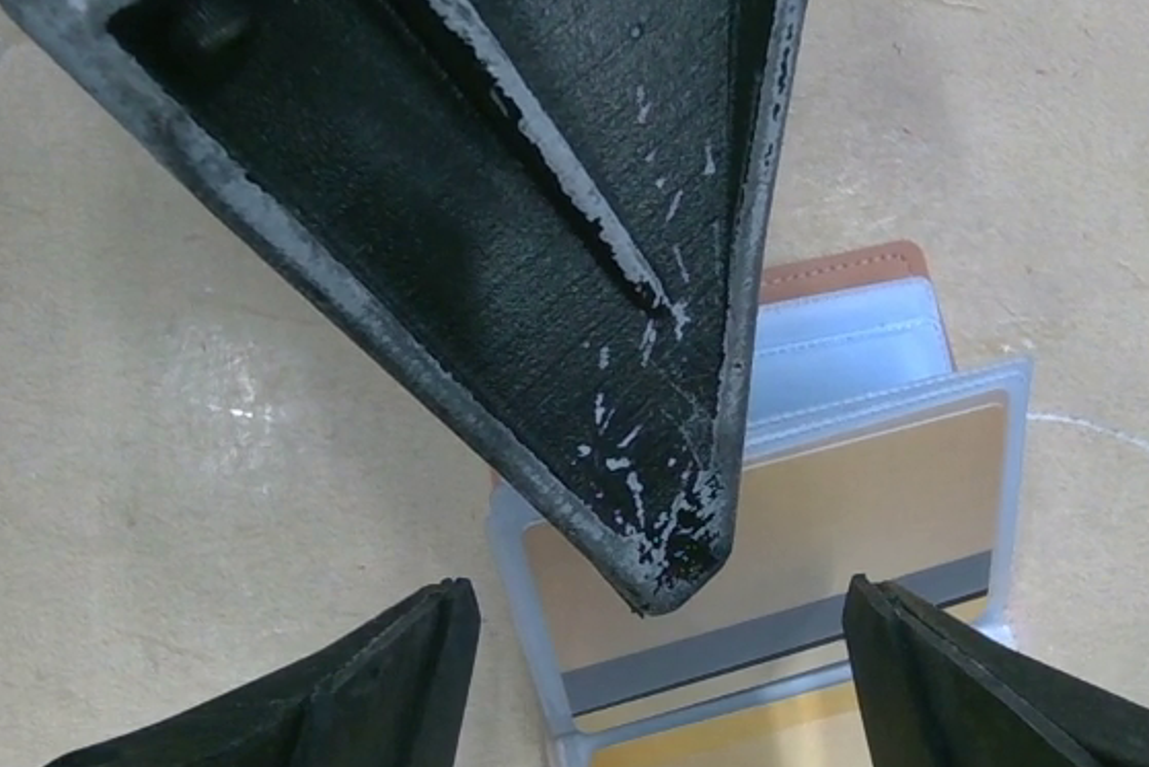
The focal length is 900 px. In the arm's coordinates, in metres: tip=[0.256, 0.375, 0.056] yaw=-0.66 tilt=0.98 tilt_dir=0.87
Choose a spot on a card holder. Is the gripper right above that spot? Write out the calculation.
Card holder: at (710, 755)
Spot straight below the gripper: (659, 624)
Offset right in the picture ≈ 0.012 m
Offset up in the picture ≈ -0.026 m
Picture right, in the arm's axes = (cos(yaw), sin(yaw)) = (cos(-0.66), sin(-0.66)) = (0.790, -0.613)
Picture up, in the arm's axes = (-sin(yaw), cos(yaw)) = (0.613, 0.790)
Move = offset right × picture right + offset up × picture up = 0.012 × (0.790, -0.613) + (-0.026) × (0.613, 0.790) = (-0.006, -0.028) m
New position = tip + move = (0.256, 0.375) + (-0.006, -0.028) = (0.250, 0.347) m
Length of the move = √((-0.006)² + (-0.028)²) = 0.029 m
Lined up (within 0.02 m)? 0.029 ≥ 0.02, so no
